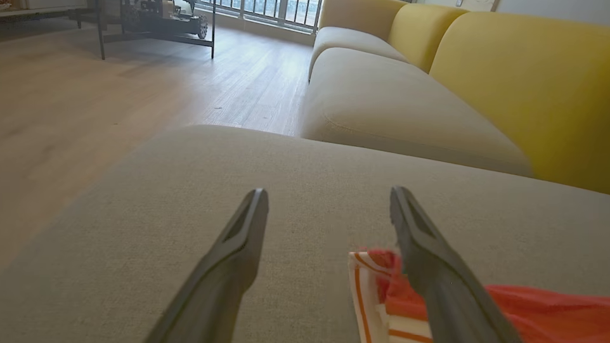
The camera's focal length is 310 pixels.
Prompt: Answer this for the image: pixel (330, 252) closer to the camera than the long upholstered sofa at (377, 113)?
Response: yes

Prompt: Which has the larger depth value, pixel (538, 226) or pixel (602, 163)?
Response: pixel (602, 163)

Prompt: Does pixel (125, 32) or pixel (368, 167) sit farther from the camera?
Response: pixel (125, 32)

